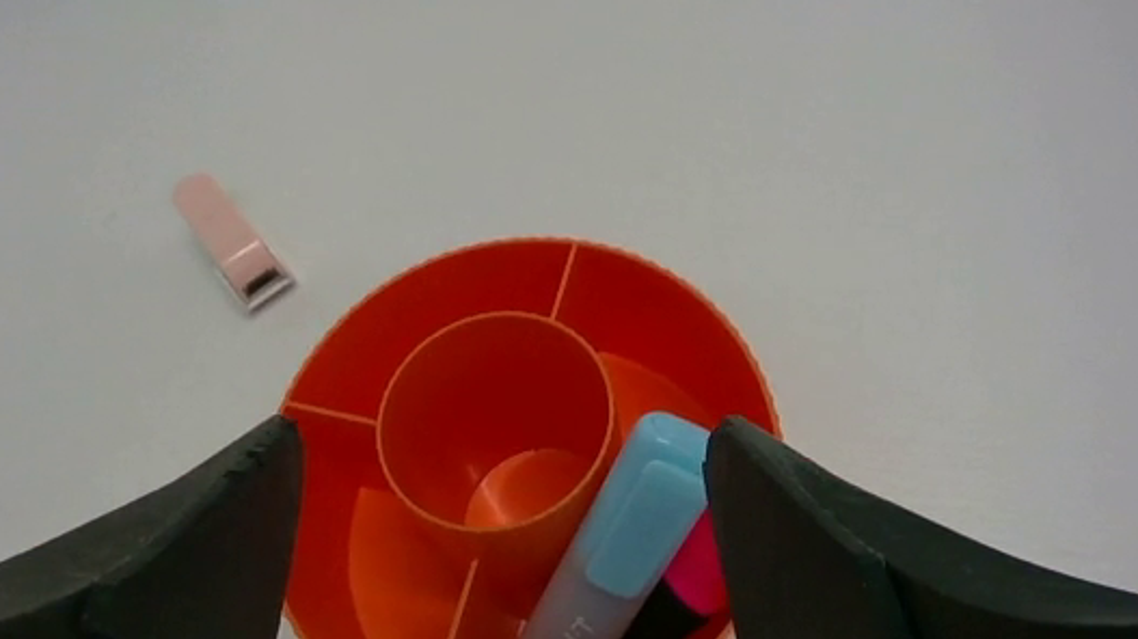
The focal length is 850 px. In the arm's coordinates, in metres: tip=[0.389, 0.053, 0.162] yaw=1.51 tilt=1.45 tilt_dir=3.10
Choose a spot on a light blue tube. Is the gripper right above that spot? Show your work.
Light blue tube: at (603, 596)
Where the gripper would land: (563, 572)
Offset right in the image ≈ 0.009 m
Offset up in the image ≈ -0.006 m
Image right, in the arm's axes = (cos(yaw), sin(yaw)) = (cos(1.51), sin(1.51)) = (0.061, 0.998)
Image up, in the arm's axes = (-sin(yaw), cos(yaw)) = (-0.998, 0.061)
Move = offset right · image right + offset up · image up = 0.009 · (0.061, 0.998) + (-0.006) · (-0.998, 0.061) = (0.007, 0.009) m
New position = tip + move = (0.389, 0.053) + (0.007, 0.009) = (0.396, 0.062) m
Length of the move = √(0.007² + 0.009²) = 0.011 m
Lined up (within 0.02 m)? 0.011 < 0.02, so yes
